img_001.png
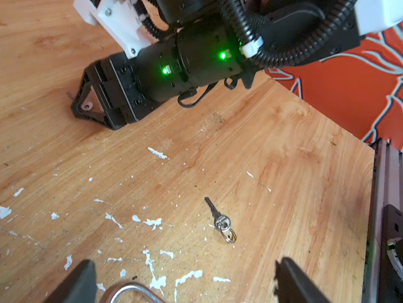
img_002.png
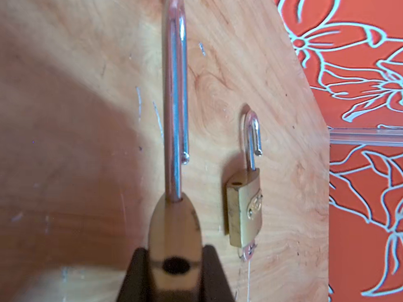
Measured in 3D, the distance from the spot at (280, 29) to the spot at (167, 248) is 31.3cm.
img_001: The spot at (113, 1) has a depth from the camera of 24.1cm.
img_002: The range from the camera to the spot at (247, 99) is 24.5cm.
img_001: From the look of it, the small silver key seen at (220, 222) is 31.8cm from the camera.
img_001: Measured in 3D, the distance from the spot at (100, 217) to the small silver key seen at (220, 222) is 13.9cm.
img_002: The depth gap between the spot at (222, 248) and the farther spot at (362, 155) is 60.5cm.
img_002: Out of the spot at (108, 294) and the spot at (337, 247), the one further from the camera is the spot at (337, 247).
